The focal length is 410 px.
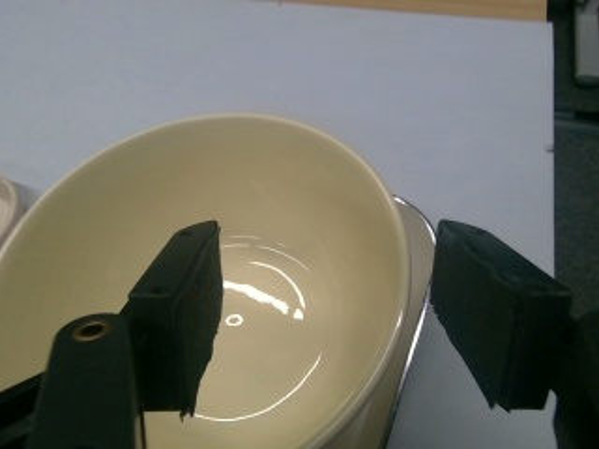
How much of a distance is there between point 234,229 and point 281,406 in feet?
0.240

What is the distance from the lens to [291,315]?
173mm

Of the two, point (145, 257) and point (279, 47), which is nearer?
point (145, 257)

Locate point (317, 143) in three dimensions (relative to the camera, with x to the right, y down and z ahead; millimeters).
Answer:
(6, -28, 139)

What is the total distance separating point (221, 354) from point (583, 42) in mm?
1576

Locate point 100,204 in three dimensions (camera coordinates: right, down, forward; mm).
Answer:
(-72, -7, 145)

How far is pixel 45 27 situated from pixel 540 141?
38.5 centimetres

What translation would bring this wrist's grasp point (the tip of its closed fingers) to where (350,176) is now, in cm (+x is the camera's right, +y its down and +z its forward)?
(1.0, -2.2, 2.0)

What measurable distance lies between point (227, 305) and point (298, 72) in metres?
0.173

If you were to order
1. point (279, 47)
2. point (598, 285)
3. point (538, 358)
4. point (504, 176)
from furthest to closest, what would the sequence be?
point (598, 285) > point (279, 47) > point (504, 176) > point (538, 358)

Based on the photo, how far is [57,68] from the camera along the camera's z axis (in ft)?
0.990

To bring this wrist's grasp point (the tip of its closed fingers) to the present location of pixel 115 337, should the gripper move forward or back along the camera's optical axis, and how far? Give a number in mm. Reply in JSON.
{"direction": "back", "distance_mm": 50}

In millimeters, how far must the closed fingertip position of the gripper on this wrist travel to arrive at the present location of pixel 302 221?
50

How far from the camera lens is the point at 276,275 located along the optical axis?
0.586ft

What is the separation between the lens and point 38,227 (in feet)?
0.423

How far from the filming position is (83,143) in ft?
0.822

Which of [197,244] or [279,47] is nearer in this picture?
[197,244]

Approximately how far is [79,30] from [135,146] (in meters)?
0.260

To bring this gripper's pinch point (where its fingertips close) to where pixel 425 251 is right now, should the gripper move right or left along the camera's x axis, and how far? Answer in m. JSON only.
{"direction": "right", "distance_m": 0.048}

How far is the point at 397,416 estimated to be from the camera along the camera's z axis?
0.489 feet

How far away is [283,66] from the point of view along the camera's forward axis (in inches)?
11.04

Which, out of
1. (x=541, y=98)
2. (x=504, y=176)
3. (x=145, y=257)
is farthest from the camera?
(x=541, y=98)

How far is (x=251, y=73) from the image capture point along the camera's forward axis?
0.911 ft

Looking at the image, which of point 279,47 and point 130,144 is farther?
point 279,47

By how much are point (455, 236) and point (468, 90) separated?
19.5cm

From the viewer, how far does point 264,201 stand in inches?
6.48

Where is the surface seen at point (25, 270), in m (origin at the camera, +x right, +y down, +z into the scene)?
(-0.085, 0.014, 0.123)
